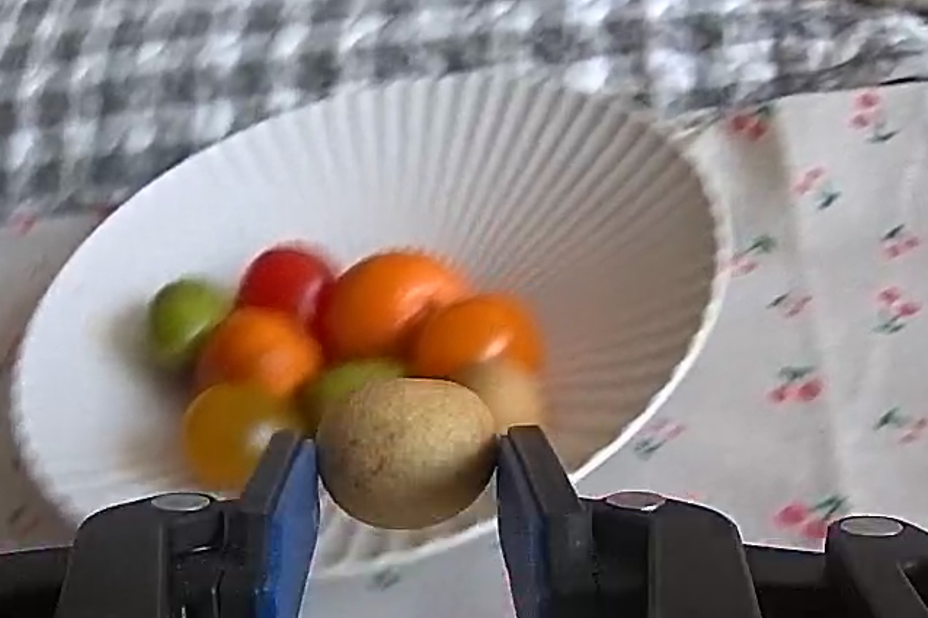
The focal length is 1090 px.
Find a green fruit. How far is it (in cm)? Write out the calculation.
Position in the image: (186, 307)
Endpoints: (153, 355), (208, 282)
Apparent size = sqrt((208 - 153)^2 + (355 - 282)^2) = 91 px
Real size: about 2.8 cm
Distance = focal length * real size / apparent size = 1090 * 2.8 / 91 = 33.5 cm
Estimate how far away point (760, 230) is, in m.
0.341
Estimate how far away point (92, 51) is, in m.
0.474
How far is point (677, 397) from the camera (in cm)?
29.9
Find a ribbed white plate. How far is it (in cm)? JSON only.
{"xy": [550, 195], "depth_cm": 35.2}
